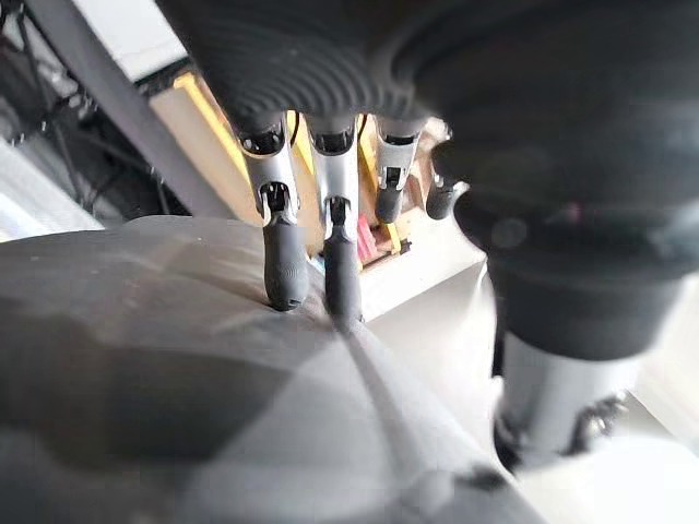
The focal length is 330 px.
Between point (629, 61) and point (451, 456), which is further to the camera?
point (451, 456)

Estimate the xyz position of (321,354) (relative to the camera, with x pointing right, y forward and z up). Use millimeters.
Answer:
(-14, 113, -29)

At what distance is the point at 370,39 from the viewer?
0.195 feet

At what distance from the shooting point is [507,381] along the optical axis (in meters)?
0.086

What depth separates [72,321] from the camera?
10.3 centimetres

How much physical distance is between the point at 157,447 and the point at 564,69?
0.103 metres

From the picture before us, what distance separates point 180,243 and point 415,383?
13.3 cm

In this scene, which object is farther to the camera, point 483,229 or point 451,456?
point 451,456

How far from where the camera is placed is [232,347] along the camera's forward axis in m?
0.105

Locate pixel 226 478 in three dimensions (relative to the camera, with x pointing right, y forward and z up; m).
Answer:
(-0.030, 0.072, -0.046)

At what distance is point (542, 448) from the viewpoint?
0.088 metres

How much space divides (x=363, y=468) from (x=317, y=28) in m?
0.096

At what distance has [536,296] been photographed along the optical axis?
6.6 cm

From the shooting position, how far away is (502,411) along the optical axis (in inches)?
3.66

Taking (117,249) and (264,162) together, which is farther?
(117,249)

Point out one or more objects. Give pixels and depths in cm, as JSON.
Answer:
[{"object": "housing", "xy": [165, 361], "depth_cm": 9.5}]

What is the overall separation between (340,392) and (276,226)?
0.066m

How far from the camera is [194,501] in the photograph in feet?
0.220
